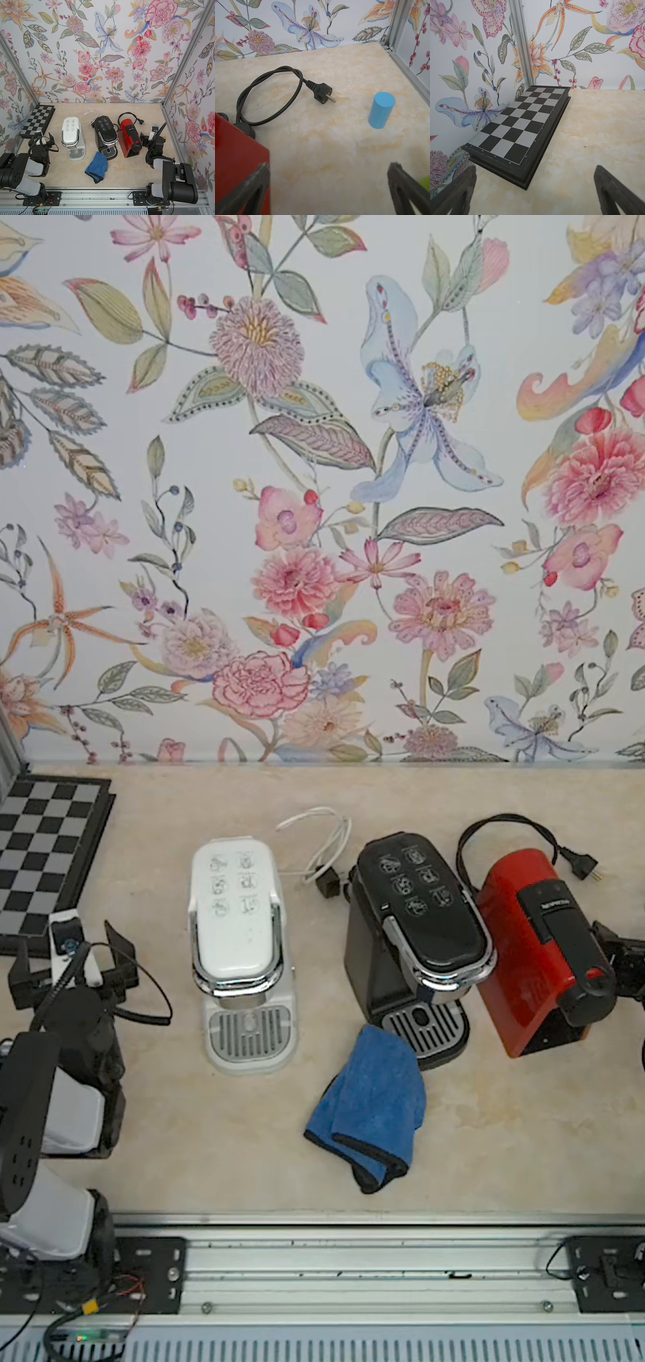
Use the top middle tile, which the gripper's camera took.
(1) Sideways adjustment for the blue cylinder @ (382, 109) (centimeters)?
Solution: 7.9 right
(2) How far ahead, along the approach direction, is the blue cylinder @ (382, 109) from the gripper fingers (centimeters)? Digits only.
Solution: 9.4
